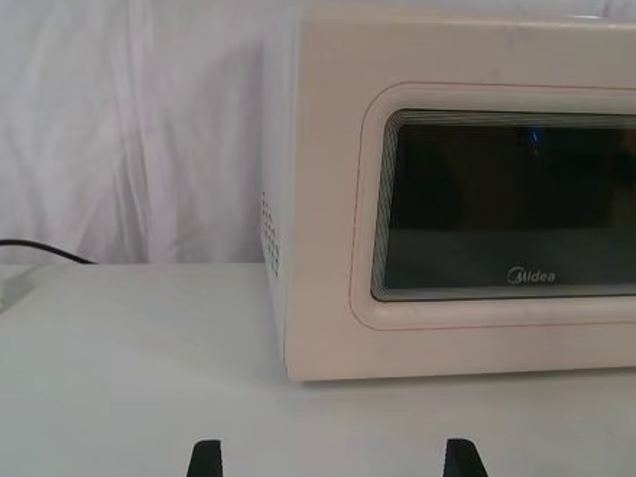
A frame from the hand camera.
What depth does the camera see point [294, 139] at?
33.5 cm, roughly.
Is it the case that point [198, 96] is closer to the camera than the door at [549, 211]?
no
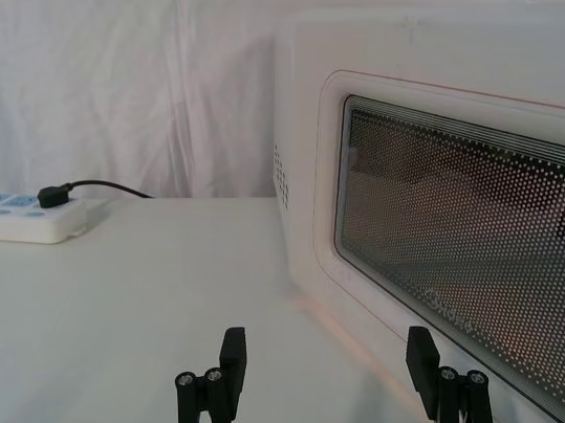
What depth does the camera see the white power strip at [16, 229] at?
50.0 cm, roughly.
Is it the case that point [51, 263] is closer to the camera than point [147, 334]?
no
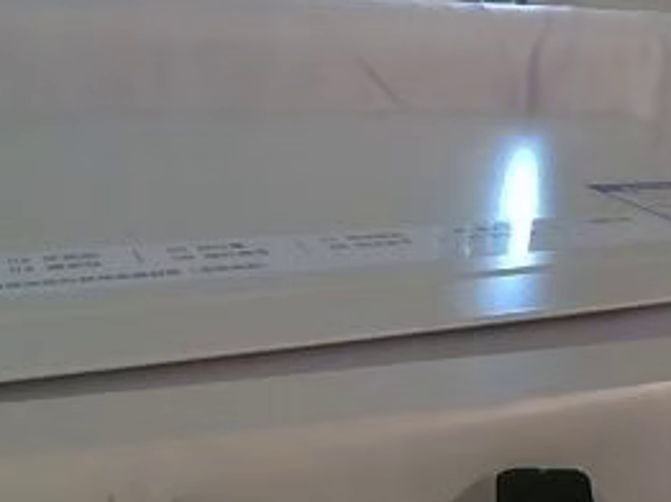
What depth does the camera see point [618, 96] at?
58.1 cm, roughly.
